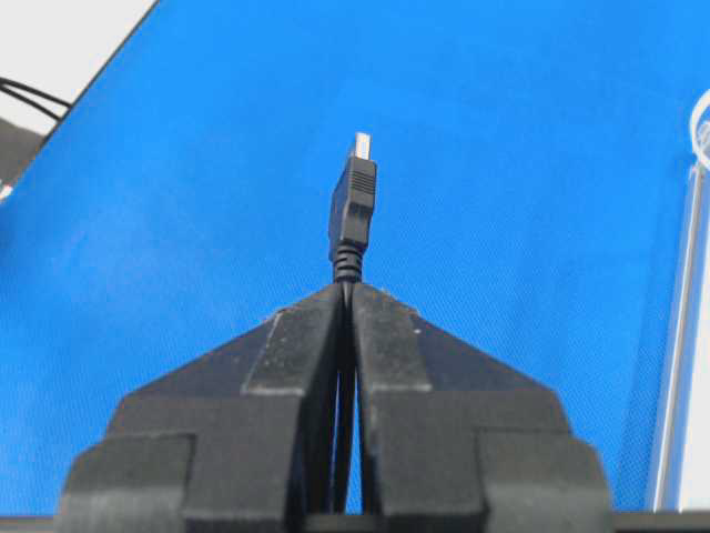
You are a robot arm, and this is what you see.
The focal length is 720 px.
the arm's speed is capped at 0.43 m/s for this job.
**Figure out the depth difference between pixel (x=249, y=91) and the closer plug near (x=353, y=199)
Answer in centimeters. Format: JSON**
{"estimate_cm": 23.6}

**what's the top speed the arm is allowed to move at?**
the arm can move at up to 0.43 m/s.

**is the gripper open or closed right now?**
closed, gripping a cable

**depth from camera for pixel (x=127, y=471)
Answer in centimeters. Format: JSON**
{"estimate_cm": 7.8}

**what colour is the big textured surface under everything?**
bright blue

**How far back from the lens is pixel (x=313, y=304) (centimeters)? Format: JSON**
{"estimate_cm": 13.7}

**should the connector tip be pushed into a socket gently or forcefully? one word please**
gently

